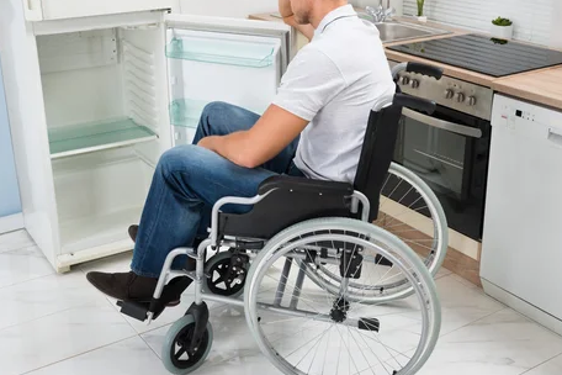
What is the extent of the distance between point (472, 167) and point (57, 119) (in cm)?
173

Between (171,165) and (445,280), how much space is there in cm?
129

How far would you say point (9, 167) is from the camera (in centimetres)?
303

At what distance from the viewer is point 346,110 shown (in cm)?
190

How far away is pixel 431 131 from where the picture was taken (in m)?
2.63

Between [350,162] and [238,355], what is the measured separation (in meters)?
0.76

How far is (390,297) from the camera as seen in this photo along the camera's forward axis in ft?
8.12

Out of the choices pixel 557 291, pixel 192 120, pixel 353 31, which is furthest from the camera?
pixel 192 120

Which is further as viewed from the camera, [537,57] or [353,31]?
[537,57]

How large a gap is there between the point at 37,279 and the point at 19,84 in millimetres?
752

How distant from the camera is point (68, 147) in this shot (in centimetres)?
280

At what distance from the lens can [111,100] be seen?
10.2 feet

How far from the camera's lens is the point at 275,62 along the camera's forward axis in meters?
2.40

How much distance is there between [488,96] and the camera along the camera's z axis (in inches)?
93.0

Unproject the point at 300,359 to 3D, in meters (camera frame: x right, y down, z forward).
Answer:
(0.06, 0.55, 2.26)

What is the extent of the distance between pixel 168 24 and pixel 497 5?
4.80 ft

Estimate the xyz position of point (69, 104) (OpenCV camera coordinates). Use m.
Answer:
(-0.90, -0.35, 3.00)

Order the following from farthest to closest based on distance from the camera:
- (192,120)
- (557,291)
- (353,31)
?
(192,120)
(557,291)
(353,31)

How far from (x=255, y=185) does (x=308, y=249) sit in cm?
25

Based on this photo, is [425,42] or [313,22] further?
[425,42]

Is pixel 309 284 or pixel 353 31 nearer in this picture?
pixel 353 31

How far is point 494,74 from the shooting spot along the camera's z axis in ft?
7.75

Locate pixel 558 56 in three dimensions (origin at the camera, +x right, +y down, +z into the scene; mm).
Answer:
(1057, -499, 2631)
